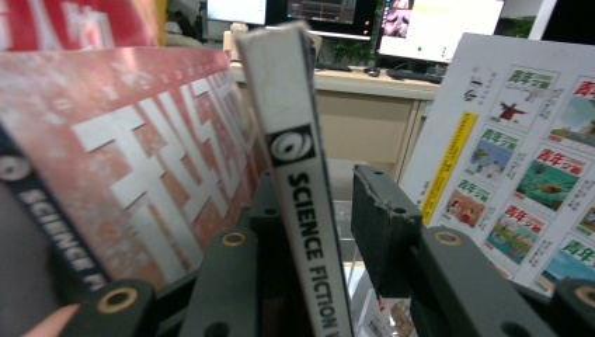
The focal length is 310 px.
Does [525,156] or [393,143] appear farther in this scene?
[393,143]

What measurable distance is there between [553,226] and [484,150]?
0.182 feet

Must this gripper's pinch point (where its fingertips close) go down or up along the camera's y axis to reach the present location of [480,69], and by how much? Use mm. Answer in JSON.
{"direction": "up", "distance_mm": 71}

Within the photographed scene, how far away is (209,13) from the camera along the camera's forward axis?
3861 millimetres

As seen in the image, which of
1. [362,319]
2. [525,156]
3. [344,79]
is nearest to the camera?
[525,156]

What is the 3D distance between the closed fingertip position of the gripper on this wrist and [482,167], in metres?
0.134

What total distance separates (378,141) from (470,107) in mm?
1394

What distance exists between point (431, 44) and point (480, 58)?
1.729 meters

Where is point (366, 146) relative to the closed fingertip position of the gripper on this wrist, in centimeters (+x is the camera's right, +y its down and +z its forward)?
(35.1, -12.2, 145.1)

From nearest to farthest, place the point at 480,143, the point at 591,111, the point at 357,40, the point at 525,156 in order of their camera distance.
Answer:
the point at 591,111 < the point at 525,156 < the point at 480,143 < the point at 357,40

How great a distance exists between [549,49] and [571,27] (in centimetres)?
129.7

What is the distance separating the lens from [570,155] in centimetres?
15.3

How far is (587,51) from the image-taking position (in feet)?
0.489

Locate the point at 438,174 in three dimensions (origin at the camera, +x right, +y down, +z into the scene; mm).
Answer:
(102, 4, 217)

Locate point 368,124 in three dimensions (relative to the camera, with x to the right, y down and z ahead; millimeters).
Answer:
(354, -221, 1505)

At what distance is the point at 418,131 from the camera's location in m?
1.532

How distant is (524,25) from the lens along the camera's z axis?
3.272m

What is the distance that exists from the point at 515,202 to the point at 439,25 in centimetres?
177.6

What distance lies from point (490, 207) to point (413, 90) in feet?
4.484

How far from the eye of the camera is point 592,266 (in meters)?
0.142

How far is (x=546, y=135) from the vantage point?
6.39 inches

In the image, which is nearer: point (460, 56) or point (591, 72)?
point (591, 72)

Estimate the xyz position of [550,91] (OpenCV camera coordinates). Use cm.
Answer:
(13.6, -4.1, 16.1)

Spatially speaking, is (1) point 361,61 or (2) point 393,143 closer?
(2) point 393,143

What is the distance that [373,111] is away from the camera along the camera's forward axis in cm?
147.5

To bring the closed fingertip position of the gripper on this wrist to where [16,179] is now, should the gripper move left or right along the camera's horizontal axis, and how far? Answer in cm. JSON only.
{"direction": "left", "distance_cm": 5.5}

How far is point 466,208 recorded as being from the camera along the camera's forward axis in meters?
0.200
